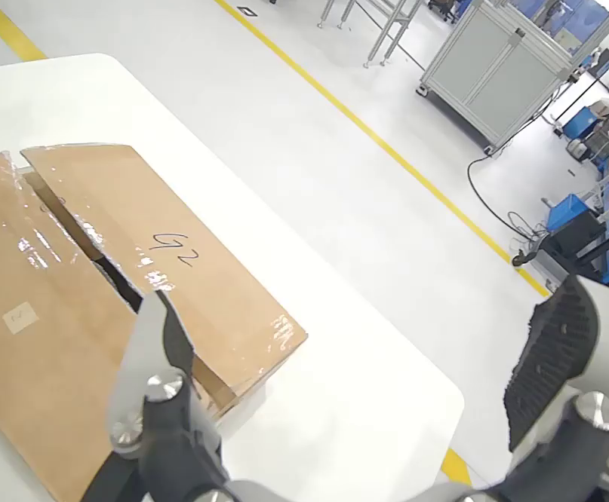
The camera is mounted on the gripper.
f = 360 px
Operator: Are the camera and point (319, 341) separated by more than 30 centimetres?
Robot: yes
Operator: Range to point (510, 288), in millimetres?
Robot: 1985
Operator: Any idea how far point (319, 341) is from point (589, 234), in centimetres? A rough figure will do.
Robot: 234
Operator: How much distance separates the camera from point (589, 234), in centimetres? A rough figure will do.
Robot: 207
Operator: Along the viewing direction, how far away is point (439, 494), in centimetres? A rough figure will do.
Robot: 6
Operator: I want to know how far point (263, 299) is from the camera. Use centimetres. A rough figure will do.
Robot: 40
